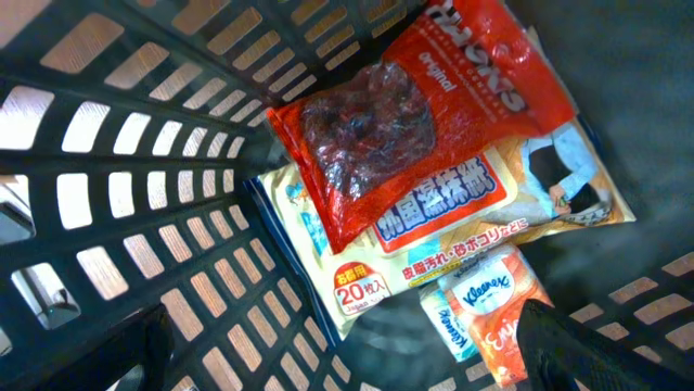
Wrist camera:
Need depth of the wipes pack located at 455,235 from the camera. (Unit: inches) 8.7 inches
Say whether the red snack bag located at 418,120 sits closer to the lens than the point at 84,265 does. no
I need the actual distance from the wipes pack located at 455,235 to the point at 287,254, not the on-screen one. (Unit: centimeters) 12.1 centimeters
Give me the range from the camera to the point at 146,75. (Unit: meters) 0.143 meters
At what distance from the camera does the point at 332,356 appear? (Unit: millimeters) 259 millimeters
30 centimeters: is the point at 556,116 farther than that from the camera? no
